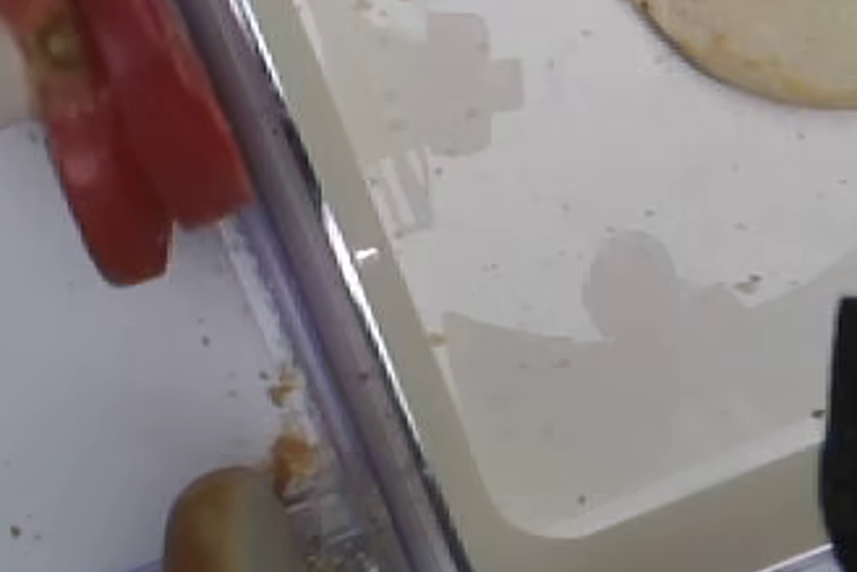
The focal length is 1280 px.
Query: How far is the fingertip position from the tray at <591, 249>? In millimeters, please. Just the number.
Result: 159
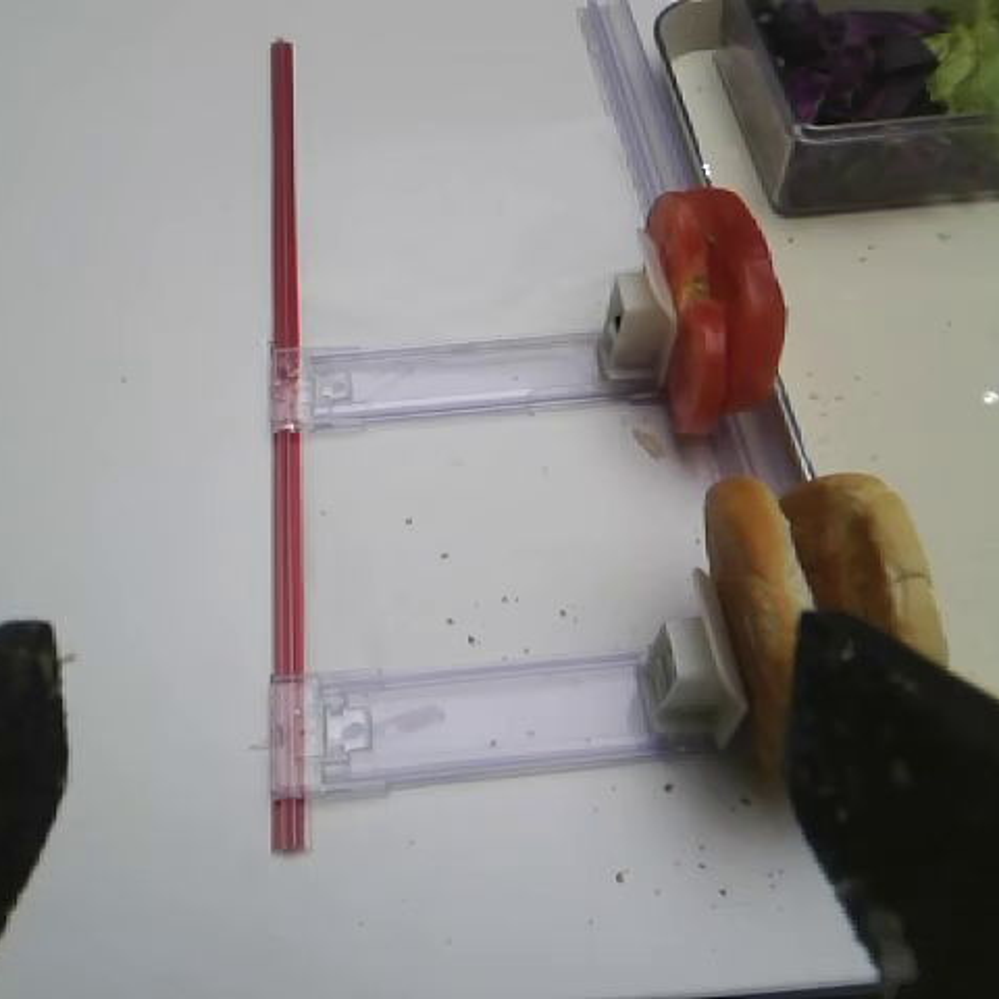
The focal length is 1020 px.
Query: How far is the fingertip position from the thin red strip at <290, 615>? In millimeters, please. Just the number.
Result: 240
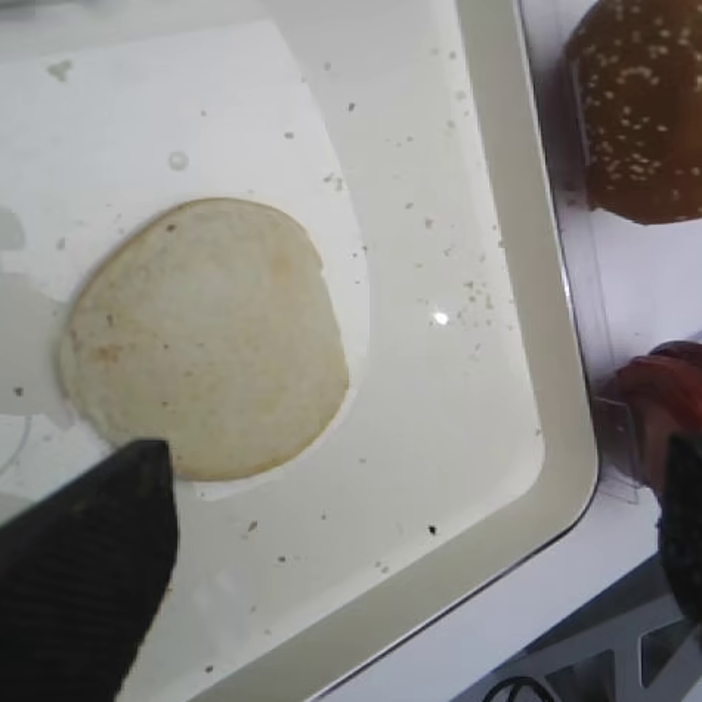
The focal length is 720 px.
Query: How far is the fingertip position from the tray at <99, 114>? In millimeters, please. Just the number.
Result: 156
